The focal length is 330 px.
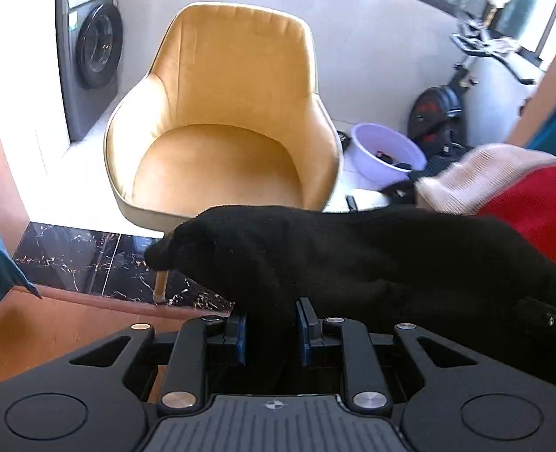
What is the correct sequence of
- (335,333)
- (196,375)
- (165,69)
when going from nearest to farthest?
(196,375) < (335,333) < (165,69)

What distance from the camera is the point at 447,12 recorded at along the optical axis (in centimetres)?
150.4

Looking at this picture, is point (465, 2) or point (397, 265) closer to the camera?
point (397, 265)

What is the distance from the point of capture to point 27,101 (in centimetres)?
93.9

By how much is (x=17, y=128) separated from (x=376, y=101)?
1993 mm

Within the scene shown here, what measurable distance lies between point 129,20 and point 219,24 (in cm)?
114.0

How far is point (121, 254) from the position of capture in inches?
39.10

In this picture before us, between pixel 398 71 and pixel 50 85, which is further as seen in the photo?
pixel 398 71

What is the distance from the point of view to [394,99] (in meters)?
1.944

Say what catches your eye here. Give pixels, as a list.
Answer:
- yellow armchair (224, 113)

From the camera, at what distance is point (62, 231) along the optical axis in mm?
992

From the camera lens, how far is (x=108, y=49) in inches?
56.34

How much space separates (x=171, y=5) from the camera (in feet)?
4.565

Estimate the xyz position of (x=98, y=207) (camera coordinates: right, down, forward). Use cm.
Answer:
(-69.8, -7.3, 113.8)

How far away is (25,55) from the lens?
83.5 cm

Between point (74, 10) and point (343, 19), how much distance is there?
1413 mm

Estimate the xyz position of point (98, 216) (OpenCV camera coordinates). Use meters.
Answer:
(-0.679, -0.036, 1.108)

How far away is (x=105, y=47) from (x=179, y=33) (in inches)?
41.96
